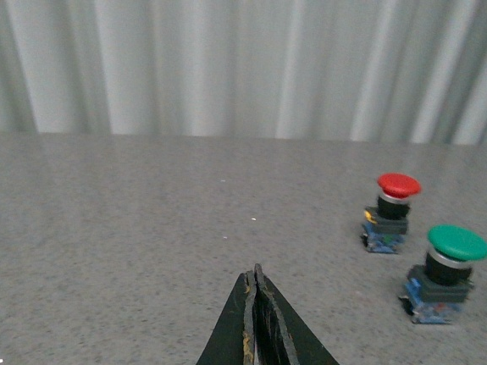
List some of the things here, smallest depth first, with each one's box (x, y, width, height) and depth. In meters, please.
1. green push button: [428, 224, 59, 38], 0.239 m
2. red push button: [378, 173, 43, 26], 0.311 m

